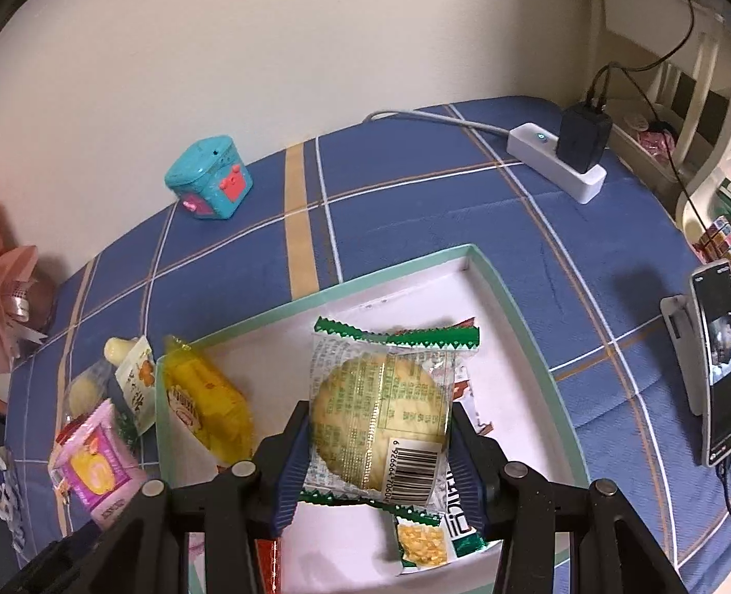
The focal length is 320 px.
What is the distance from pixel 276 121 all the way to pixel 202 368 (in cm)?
34.6

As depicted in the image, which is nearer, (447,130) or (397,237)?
(397,237)

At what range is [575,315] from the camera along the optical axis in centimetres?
21.4

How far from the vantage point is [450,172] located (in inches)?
12.54

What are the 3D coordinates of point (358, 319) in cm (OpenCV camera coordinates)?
(-0.6, 1.8, 25.2)

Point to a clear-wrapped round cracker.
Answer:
(381, 411)

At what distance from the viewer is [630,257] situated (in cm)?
22.6

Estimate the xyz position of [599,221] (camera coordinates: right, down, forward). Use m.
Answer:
(0.236, -0.083, 0.254)

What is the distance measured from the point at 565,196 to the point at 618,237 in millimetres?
72

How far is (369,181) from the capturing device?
1.095 feet

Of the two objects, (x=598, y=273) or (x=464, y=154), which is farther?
(x=464, y=154)

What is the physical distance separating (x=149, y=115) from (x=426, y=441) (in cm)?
48.9

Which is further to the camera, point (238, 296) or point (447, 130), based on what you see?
point (447, 130)

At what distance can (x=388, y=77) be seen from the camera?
14.33 inches

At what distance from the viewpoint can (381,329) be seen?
24.3 cm

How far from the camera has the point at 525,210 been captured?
275mm

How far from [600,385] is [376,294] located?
0.19 metres

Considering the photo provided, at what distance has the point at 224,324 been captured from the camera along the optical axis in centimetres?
27.7
